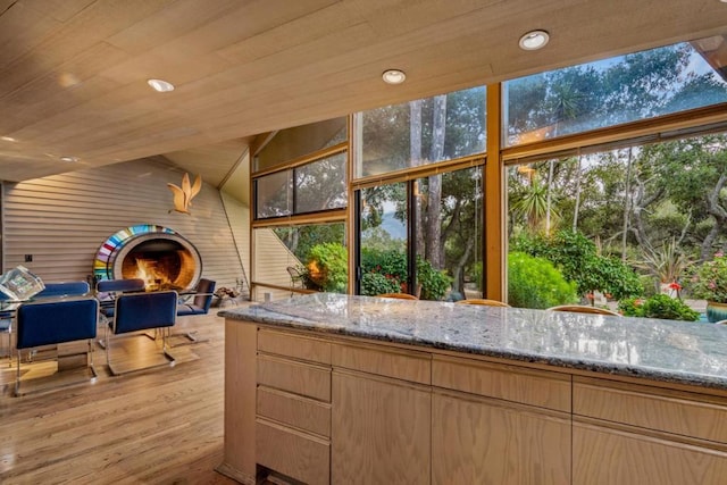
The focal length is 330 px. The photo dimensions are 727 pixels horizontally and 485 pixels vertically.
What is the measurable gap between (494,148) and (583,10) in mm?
2202

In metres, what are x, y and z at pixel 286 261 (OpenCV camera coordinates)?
(-1.60, 0.40, 6.94)

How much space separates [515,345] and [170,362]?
3782 mm

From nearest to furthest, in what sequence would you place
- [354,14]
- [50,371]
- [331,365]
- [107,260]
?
[354,14] → [331,365] → [50,371] → [107,260]

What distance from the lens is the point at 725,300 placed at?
256 cm

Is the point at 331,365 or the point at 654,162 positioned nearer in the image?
the point at 331,365

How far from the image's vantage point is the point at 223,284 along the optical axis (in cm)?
801

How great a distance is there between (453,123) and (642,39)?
2.45 m

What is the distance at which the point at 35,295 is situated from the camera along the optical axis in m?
4.04

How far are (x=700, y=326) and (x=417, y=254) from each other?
2857 millimetres

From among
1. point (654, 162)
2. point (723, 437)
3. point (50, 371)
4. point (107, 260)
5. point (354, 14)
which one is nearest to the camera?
point (723, 437)

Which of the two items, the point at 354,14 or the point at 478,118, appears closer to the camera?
the point at 354,14

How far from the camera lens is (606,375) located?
1.12m

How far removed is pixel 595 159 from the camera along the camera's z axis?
309 cm

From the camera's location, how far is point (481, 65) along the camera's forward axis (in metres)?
1.82

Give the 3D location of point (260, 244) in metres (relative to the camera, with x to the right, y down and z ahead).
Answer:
(-2.35, 0.05, 7.57)

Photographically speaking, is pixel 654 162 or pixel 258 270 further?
pixel 258 270

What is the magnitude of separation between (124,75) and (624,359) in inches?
112

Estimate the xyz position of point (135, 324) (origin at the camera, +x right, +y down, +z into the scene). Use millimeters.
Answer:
(-2486, 893, 3623)

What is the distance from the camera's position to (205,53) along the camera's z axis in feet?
5.71

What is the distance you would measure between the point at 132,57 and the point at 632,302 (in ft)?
13.5

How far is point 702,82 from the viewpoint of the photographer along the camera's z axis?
2.59 metres

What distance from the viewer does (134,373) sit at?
11.2ft
